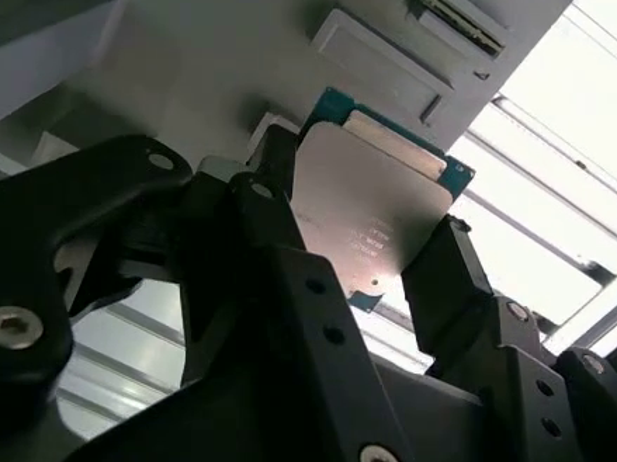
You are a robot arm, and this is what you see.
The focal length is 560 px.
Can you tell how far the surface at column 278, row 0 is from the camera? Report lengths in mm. 210
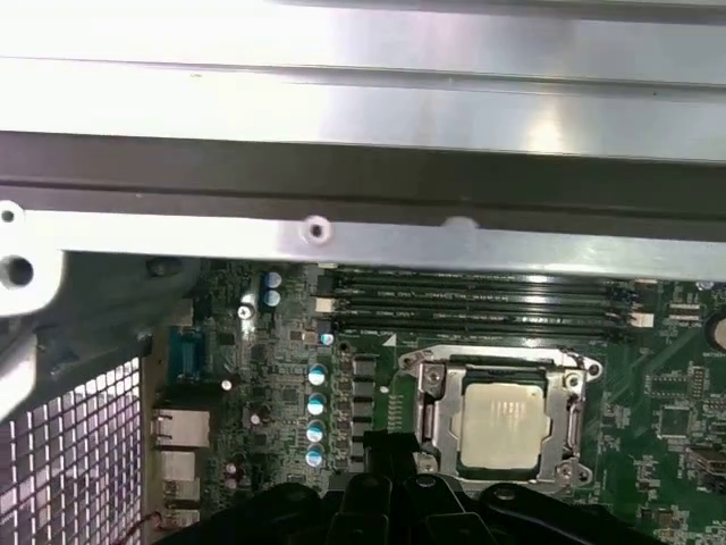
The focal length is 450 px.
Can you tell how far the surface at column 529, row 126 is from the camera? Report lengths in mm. 242
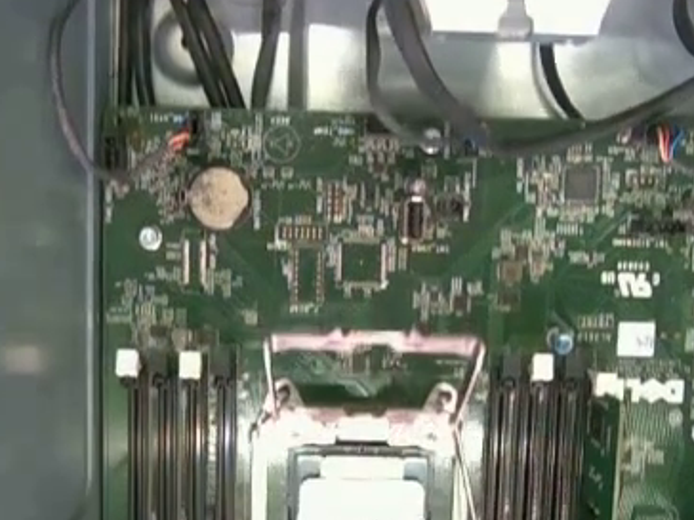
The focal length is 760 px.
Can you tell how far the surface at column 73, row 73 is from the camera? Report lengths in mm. 232
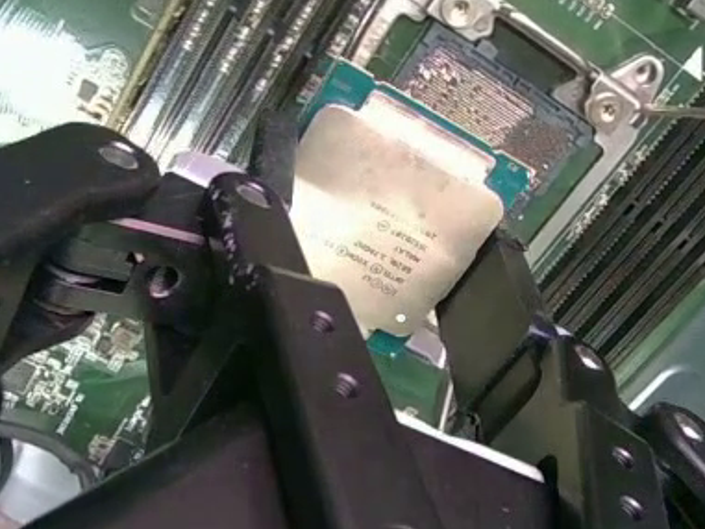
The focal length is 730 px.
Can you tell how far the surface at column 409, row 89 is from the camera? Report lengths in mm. 181
